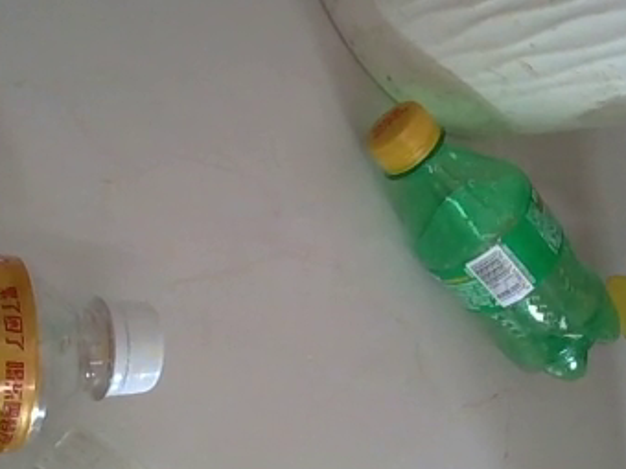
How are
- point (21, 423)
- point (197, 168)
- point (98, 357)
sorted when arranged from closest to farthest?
point (21, 423), point (98, 357), point (197, 168)

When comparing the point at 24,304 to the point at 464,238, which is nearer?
the point at 24,304

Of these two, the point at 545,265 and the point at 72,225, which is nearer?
the point at 72,225

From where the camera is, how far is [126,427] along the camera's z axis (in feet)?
0.880

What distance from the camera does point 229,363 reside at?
0.293m

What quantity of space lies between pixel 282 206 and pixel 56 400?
117mm

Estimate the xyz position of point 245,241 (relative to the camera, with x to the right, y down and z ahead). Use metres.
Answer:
(-0.027, 0.003, 0.301)

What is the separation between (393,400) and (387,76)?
5.95 inches

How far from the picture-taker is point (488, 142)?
0.386 m

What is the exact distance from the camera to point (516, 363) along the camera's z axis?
359mm

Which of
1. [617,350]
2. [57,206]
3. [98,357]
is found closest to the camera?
[98,357]

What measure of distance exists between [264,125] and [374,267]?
83 mm

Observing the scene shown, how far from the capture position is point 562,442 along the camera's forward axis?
16.09 inches

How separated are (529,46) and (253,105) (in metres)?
0.113

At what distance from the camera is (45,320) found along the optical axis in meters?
0.256

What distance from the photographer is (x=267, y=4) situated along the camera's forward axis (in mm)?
314

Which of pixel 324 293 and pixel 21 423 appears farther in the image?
pixel 324 293

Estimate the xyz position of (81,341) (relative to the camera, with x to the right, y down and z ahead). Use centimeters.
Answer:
(-7.2, 3.4, 23.3)

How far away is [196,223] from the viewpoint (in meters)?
0.289

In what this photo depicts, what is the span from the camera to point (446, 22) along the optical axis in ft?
0.930

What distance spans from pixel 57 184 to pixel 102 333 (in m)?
0.064

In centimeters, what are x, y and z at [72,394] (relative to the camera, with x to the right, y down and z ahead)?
(-8.3, 5.6, 25.9)

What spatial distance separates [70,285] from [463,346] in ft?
0.647
